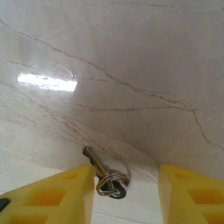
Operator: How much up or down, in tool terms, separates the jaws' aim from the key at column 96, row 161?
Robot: Up: 0.6 centimetres.
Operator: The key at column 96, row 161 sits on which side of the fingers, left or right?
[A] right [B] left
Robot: B
